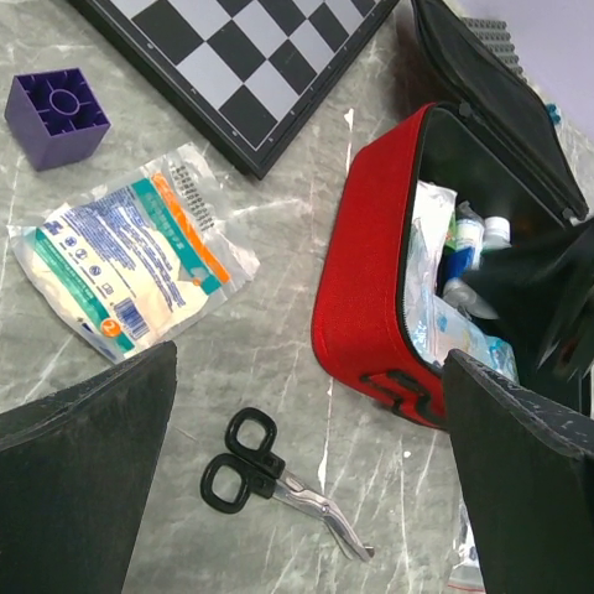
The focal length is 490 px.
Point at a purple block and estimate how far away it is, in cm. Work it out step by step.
Pixel: (55, 115)
Edges: (31, 73), (79, 161)
Size in pixels = √((79 − 31)² + (161 − 73)²) = 100 px
Actual size ≈ 4.8 cm
Depth = focal length × actual size / size in pixels = 490 × 4.8 / 100 = 23.5 cm
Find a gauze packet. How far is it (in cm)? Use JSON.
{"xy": [131, 254], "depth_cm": 27.4}
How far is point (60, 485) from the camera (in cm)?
8.5
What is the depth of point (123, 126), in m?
0.295
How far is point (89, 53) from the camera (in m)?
0.291
